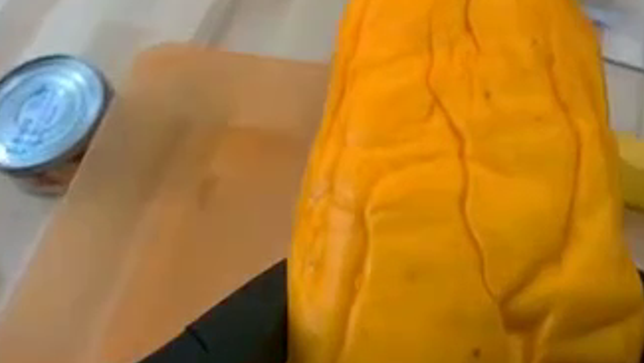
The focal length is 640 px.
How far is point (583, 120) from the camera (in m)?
0.081
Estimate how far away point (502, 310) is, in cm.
7.1
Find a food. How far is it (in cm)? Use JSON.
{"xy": [468, 304], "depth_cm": 7.1}
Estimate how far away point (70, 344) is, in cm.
34.9
